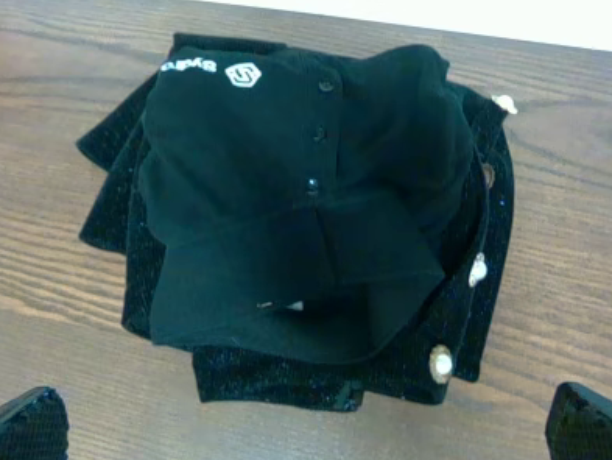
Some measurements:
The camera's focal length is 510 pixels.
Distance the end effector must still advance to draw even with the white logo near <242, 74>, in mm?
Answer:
296 millimetres
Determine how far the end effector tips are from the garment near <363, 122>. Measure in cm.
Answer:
29 centimetres
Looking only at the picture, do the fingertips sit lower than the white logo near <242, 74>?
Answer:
yes
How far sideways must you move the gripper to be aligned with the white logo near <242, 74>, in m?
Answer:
left 0.04 metres
